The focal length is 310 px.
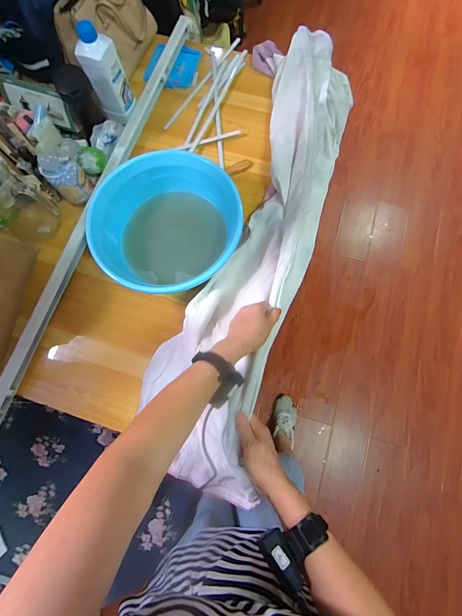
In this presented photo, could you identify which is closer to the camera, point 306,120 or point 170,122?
point 306,120

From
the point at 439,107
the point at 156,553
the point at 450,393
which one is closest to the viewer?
the point at 156,553

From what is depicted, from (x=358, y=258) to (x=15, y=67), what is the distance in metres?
1.47

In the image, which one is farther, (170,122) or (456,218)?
(456,218)

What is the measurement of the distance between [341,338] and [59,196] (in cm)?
121.9

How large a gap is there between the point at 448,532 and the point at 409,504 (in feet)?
0.59

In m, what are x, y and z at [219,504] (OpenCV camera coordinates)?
(-0.027, 0.470, 0.730)

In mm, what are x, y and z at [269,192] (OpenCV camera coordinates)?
(107, -316, 835)

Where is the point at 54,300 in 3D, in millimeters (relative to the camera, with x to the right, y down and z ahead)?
(-438, -18, 781)

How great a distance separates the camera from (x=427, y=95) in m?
1.71

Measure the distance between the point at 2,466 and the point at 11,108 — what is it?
0.92 metres

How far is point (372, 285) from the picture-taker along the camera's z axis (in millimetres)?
1488

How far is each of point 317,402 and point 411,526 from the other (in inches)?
23.22

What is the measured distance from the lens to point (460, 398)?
4.384ft

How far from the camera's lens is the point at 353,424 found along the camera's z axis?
4.341 ft

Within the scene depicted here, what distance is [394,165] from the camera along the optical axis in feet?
5.38

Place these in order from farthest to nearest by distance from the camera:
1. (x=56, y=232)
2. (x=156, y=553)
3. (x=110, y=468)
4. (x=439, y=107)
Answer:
(x=439, y=107) → (x=56, y=232) → (x=156, y=553) → (x=110, y=468)

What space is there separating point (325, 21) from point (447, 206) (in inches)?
56.04

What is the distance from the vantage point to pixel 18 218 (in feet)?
2.72

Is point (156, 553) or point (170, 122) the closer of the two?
point (156, 553)

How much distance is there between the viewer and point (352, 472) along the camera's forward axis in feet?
4.20

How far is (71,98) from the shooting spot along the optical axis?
732 millimetres

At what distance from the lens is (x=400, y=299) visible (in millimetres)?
1451
